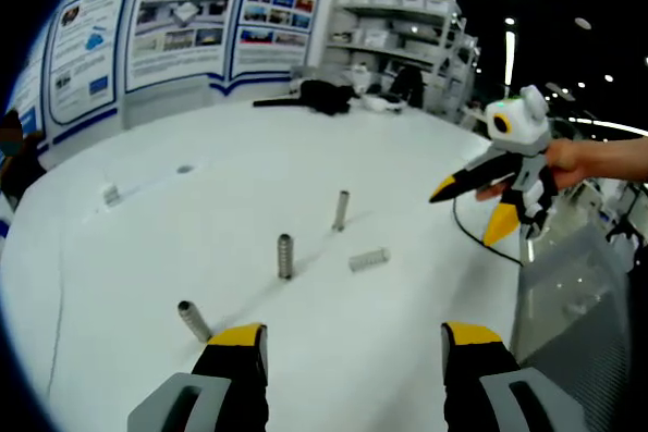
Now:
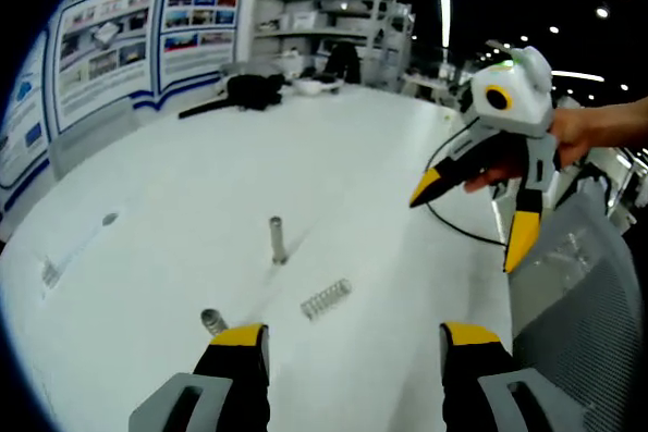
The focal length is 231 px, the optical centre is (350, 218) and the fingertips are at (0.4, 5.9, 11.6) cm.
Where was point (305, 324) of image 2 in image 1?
[348, 276]
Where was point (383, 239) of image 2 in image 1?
[417, 232]
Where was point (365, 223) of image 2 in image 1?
[406, 218]
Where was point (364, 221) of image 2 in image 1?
[405, 216]
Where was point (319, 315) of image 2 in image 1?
[361, 271]
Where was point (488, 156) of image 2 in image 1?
[496, 172]
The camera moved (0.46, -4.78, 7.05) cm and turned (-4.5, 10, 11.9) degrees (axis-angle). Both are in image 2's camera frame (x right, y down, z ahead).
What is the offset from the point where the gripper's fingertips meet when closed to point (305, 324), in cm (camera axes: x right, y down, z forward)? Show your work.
Match in image 1: (348, 276)
Lens distortion: too large to triangulate
Depth ≈ 19.0 cm
Right of the camera ≈ -4.0 cm
Down from the camera ≈ 9.6 cm
Offset = (right, down, depth) − fingertips = (-4.0, 9.6, 19.0) − (0.4, 5.9, 11.6) = (-4.4, 3.7, 7.4) cm
Between the fingers? no
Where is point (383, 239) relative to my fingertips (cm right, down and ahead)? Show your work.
Match in image 1: (417, 232)
Lens distortion: small
Without the rotation = (417, 232) rotated by (4.5, -10, -11.9) degrees = (375, 204)
Shift in y = 204 − 239 = -35 px
Pixels from centre = 204 − 218 = -14 px
Depth = (focal length × move down − pixels from centre × move ahead) / shift = (231 × (-4.78) − (-14) × 7.05) / (-35) = (-1104.18 − (-98.7)) / (-35) = -1005.48 / (-35) = 28.7 cm
Right of the camera ≈ 4.2 cm
Down from the camera ≈ 2.7 cm
Offset = (right, down, depth) − fingertips = (4.2, 2.7, 28.7) − (0.4, 5.9, 11.6) = (3.8, -3.2, 17.1) cm
Between the fingers? no
